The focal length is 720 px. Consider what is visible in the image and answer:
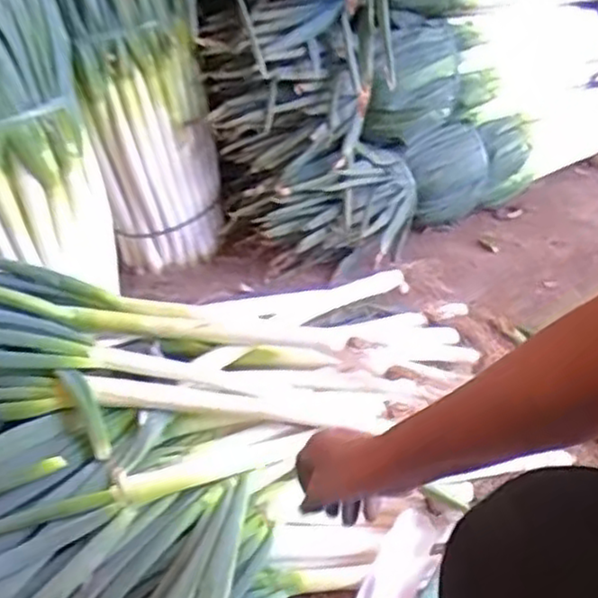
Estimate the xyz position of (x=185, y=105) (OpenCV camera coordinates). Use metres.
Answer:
(-0.183, -0.310, 1.172)

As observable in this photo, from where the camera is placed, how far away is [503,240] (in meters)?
1.28

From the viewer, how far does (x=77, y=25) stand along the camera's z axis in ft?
3.22

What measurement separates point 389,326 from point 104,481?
40.0 cm

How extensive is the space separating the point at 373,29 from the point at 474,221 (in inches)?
15.17

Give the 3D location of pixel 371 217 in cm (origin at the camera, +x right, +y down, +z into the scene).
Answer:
(12.2, -13.6, 121.4)

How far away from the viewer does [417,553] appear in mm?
753

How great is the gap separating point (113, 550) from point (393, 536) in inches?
11.40

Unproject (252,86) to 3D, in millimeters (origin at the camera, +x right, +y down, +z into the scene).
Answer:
(-71, -323, 1114)

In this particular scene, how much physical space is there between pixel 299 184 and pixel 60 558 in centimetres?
70.9

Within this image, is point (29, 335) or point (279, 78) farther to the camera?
point (279, 78)

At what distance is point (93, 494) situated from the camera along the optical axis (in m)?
0.71

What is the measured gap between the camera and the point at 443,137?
1.24 metres

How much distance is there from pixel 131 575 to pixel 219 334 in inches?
11.06

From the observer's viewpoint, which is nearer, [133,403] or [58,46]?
[133,403]

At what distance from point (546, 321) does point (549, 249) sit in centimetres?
19.2

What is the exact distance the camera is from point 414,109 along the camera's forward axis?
47.34 inches

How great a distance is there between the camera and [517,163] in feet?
4.23

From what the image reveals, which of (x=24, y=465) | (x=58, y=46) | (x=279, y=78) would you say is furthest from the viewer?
(x=279, y=78)

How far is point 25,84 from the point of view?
0.84 meters

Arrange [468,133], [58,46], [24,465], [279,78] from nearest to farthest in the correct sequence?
[24,465]
[58,46]
[279,78]
[468,133]

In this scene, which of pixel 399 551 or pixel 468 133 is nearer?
pixel 399 551

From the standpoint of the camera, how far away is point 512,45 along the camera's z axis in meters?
1.28
